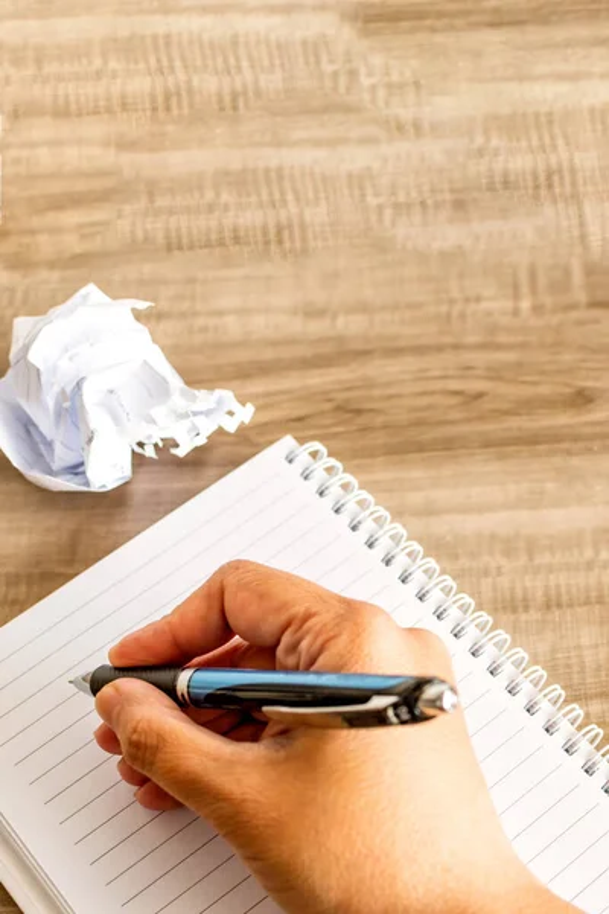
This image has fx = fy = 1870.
Input: The blue pen barrel less wide than 1 inch?
Output: Yes.
Input: How much distance separates the camera from the blue pen barrel, in inches? Number only.
Output: 26.1
Input: Is the pen clip bigger than the pen, or the other way around?
Output: pen
Input: Tell me how long the blue pen barrel is, end to end. Give it in inches. Number only.
Output: 3.1
